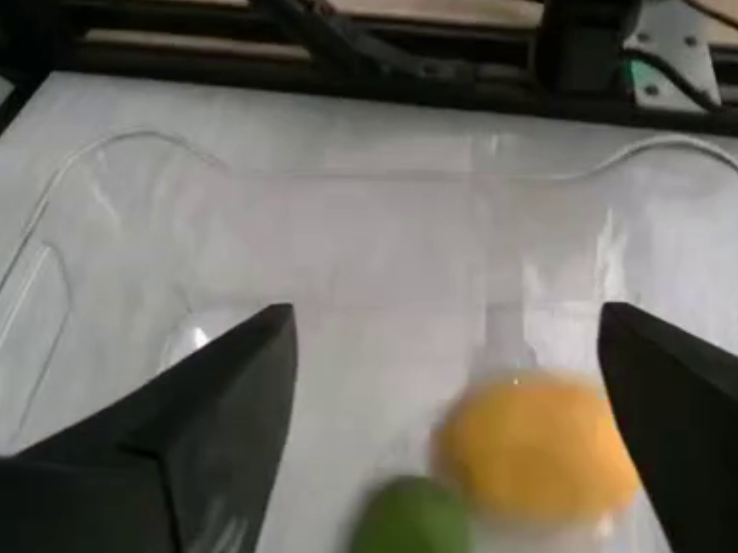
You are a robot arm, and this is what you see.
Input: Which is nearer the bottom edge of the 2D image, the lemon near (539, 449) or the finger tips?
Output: the lemon near (539, 449)
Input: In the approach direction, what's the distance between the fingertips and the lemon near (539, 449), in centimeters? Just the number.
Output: 7.1
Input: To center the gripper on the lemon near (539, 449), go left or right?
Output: right
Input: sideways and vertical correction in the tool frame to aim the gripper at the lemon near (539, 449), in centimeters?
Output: right by 3.9; down by 8.4
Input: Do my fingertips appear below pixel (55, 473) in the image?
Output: no
